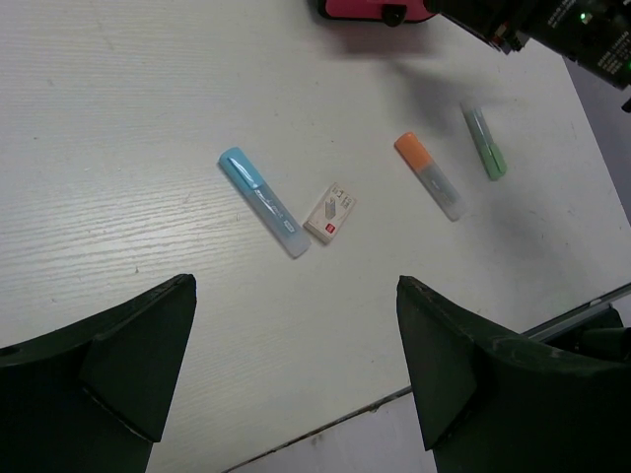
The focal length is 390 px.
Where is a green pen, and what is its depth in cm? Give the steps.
Position in the image: (485, 142)
Endpoints: (470, 107), (500, 177)
Apparent span = √((500 - 470)² + (177 - 107)²) = 76 px
Real span ≈ 10.4 cm
Depth = focal length · real span / apparent span = 390 · 10.4 / 76 = 53.4 cm
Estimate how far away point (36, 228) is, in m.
0.29
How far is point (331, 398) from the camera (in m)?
0.35
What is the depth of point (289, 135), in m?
0.40
